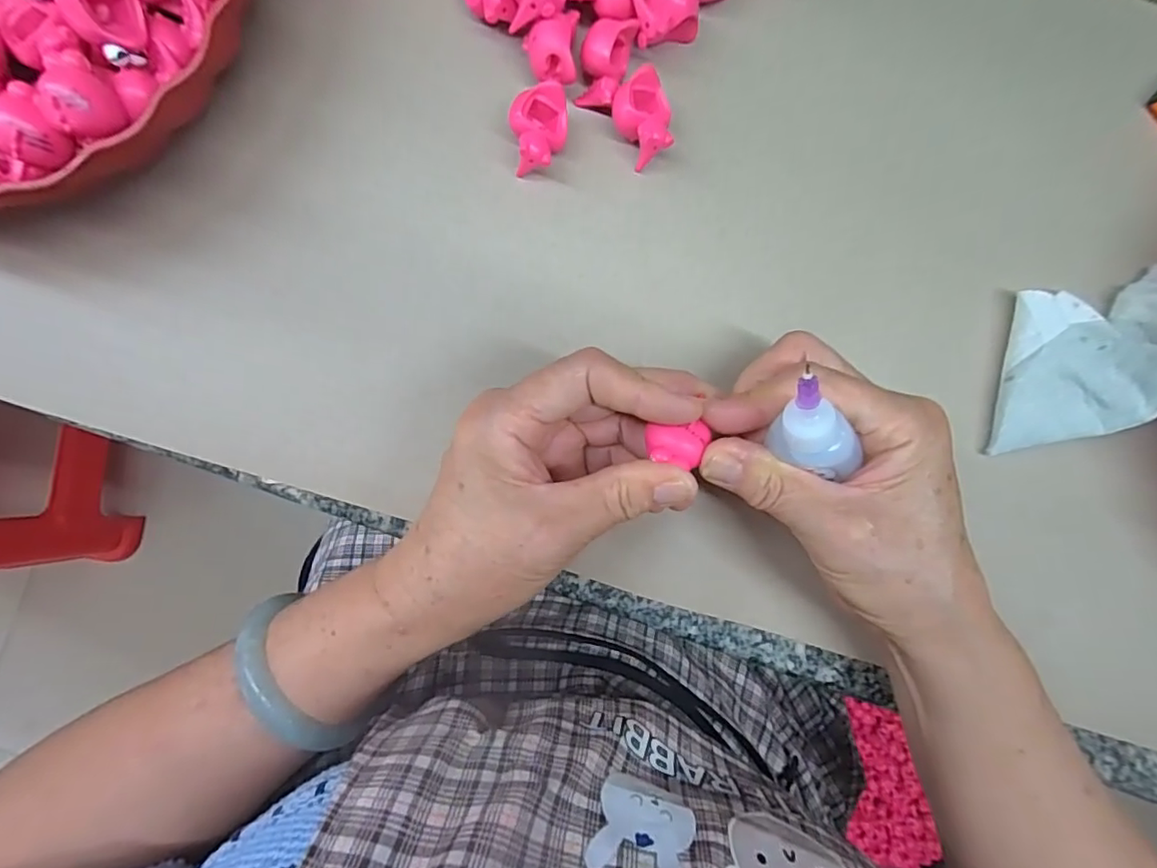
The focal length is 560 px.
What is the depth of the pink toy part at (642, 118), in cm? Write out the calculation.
Endpoints: (636, 69), (668, 147)
Physical size ≈ 3.7 cm
Apparent size = √((668 − 636)² + (147 − 69)²) = 84 px
Distance = focal length × physical size / apparent size = 560 × 3.7 / 84 = 24.7 cm
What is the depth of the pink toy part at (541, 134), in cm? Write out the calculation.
Endpoints: (534, 85), (546, 167)
Physical size ≈ 3.6 cm
Apparent size = √((546 − 534)² + (167 − 85)²) = 83 px
Distance = focal length × physical size / apparent size = 560 × 3.6 / 83 = 24.3 cm
